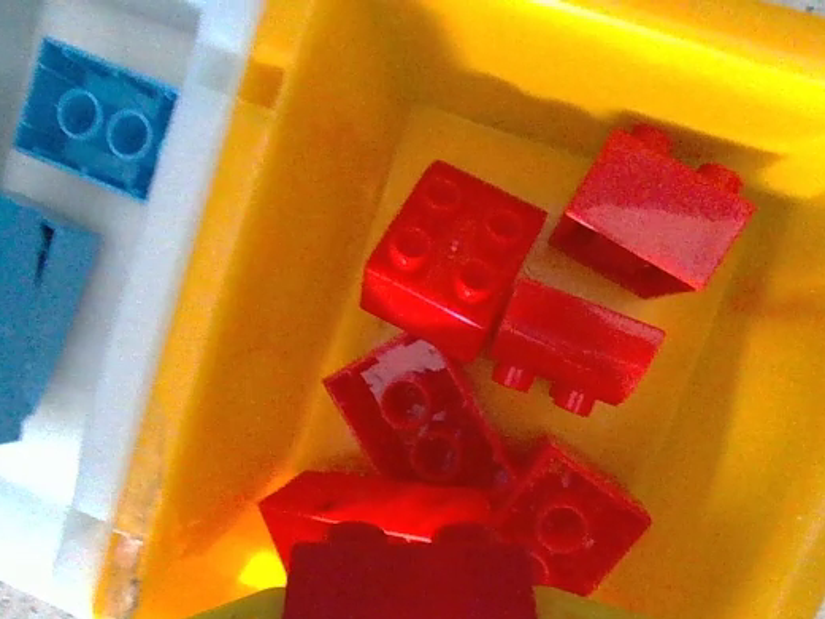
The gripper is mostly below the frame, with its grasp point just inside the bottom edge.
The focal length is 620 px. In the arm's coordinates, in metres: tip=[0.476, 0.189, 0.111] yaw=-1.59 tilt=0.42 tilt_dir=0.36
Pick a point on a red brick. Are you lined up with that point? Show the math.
Red brick: pixel (413, 610)
Where the gripper would land: (408, 618)
Error right in the image: about 0.004 m
Error up in the image: about 0.009 m
Image right, in the arm's axes = (cos(yaw), sin(yaw)) = (cos(-1.59), sin(-1.59)) = (-0.019, -1.000)
Image up, in the arm's axes = (-sin(yaw), cos(yaw)) = (1.000, -0.019)
Move = error right * image right + error up * image up = 0.004 * (-0.019, -1.000) + 0.009 * (1.000, -0.019) = (0.009, -0.004) m
Target = tip + move = (0.476, 0.189) + (0.009, -0.004) = (0.485, 0.185) m
Distance to move = sqrt(0.009^2 + (-0.004)^2) = 0.010 m
Lined up (within 0.02 m)? 0.010 < 0.02, so yes
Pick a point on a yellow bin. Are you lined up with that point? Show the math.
Yellow bin: pixel (778, 399)
Where the gripper would land: (408, 618)
Error right in the image: about 0.067 m
Error up in the image: about 0.029 m
Image right, in the arm's axes = (cos(yaw), sin(yaw)) = (cos(-1.59), sin(-1.59)) = (-0.019, -1.000)
Image up, in the arm's axes = (-sin(yaw), cos(yaw)) = (1.000, -0.019)
Move = error right * image right + error up * image up = 0.067 * (-0.019, -1.000) + 0.029 * (1.000, -0.019) = (0.028, -0.068) m
Target = tip + move = (0.476, 0.189) + (0.028, -0.068) = (0.504, 0.121) m
Distance to move = sqrt(0.028^2 + (-0.068)^2) = 0.074 m
Lined up (within 0.02 m)? 0.074 >= 0.02, so no
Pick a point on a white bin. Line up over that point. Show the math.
White bin: pixel (130, 318)
Where the gripper would land: (408, 618)
Error right in the image: about -0.054 m
Error up in the image: about 0.046 m
Image right, in the arm's axes = (cos(yaw), sin(yaw)) = (cos(-1.59), sin(-1.59)) = (-0.019, -1.000)
Image up, in the arm's axes = (-sin(yaw), cos(yaw)) = (1.000, -0.019)
Move = error right * image right + error up * image up = -0.054 * (-0.019, -1.000) + 0.046 * (1.000, -0.019) = (0.047, 0.053) m
Target = tip + move = (0.476, 0.189) + (0.047, 0.053) = (0.523, 0.242) m
Distance to move = sqrt(0.047^2 + 0.053^2) = 0.071 m
Already lined up (within 0.02 m)? 0.071 >= 0.02, so no
